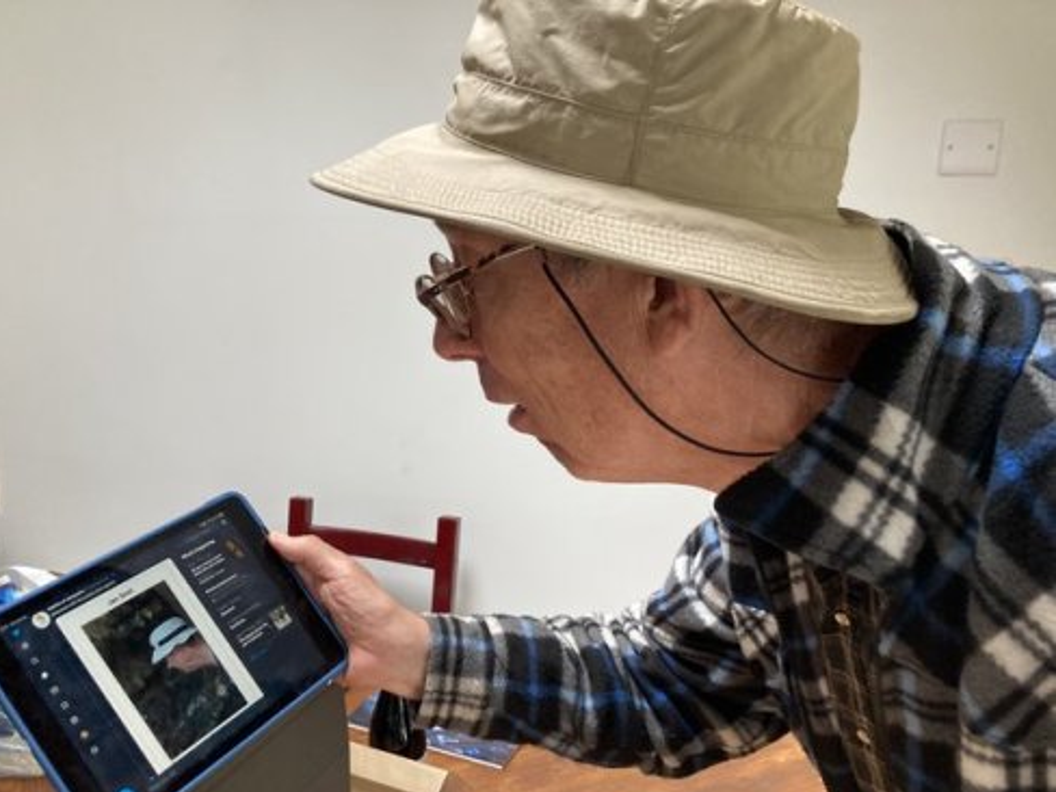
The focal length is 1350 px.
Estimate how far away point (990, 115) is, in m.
1.625
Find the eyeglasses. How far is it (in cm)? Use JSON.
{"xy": [457, 286], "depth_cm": 88.3}
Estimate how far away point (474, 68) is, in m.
0.821
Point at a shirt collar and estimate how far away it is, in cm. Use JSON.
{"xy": [899, 423], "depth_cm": 77.2}
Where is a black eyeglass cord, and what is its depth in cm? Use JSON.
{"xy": [632, 390], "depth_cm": 85.8}
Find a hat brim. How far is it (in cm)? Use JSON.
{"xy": [637, 226], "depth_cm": 76.9}
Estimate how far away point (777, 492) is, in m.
0.808
